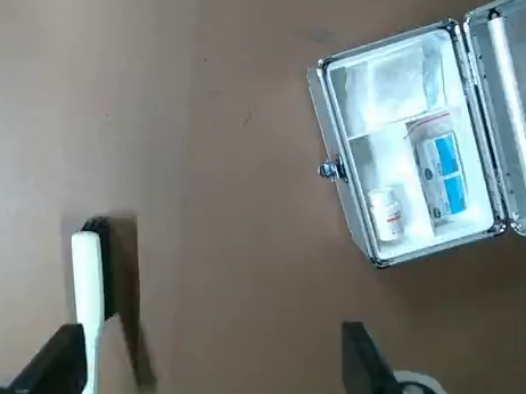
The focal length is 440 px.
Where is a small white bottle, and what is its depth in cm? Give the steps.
Pixel: (385, 205)
Endpoints: (382, 188), (392, 240)
Apparent span = √((392 - 382)² + (240 - 188)²) = 53 px
Real span ≈ 6.1 cm
Depth = focal length × real span / apparent span = 440 × 6.1 / 53 = 50.6 cm
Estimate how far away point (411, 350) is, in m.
0.640
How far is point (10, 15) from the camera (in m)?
0.592
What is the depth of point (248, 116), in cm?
60.2
